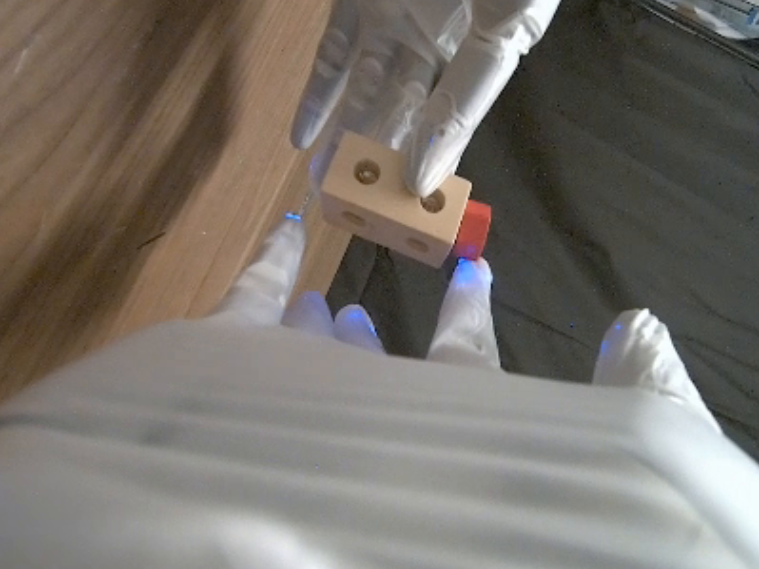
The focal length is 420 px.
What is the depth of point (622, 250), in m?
0.799
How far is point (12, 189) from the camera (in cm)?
15.9
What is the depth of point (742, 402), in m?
0.739
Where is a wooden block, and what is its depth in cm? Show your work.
Pixel: (369, 204)
Opposite edges: (327, 172), (457, 226)
Apparent span = √((457 - 327)² + (226 - 172)²) = 141 px
Actual span ≈ 6.1 cm
Depth = focal length × actual span / apparent span = 420 × 6.1 / 141 = 18.2 cm
